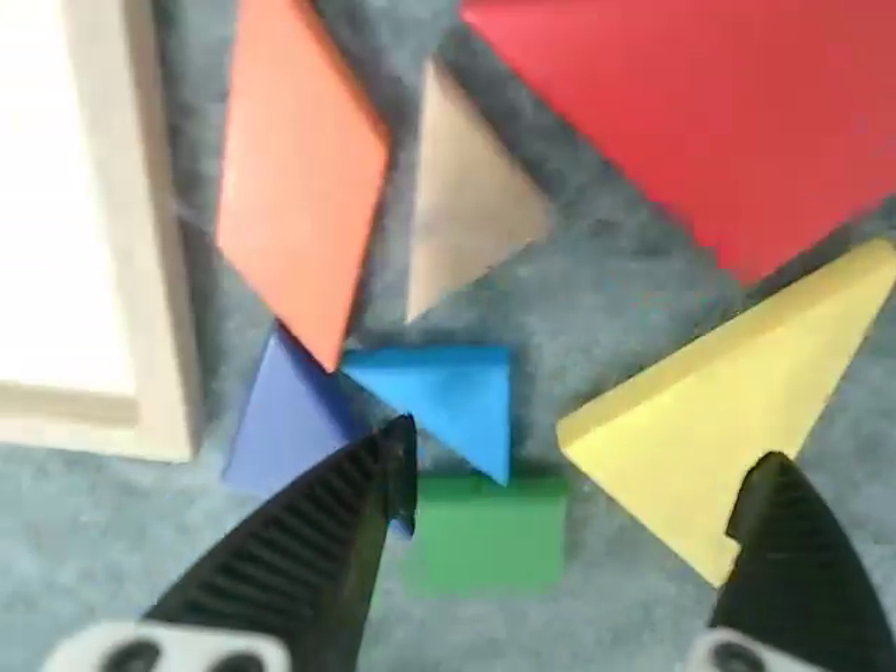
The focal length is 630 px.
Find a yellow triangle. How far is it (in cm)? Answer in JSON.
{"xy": [669, 441], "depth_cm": 12.8}
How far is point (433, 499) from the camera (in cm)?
14.6
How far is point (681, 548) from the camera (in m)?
0.15
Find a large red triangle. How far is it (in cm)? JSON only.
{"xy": [748, 111], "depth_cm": 9.4}
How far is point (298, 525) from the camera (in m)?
0.09
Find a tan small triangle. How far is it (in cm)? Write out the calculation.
Position in the image: (480, 209)
Edge pixels: (418, 190), (546, 201)
Size in pixels = √((546 − 418)² + (201 − 190)²) = 128 px
Actual size ≈ 2.1 cm
Depth = focal length × actual size ÷ size in pixels = 630 × 2.1 ÷ 128 = 10.3 cm
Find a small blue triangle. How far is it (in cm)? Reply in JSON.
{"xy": [452, 388], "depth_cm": 12.8}
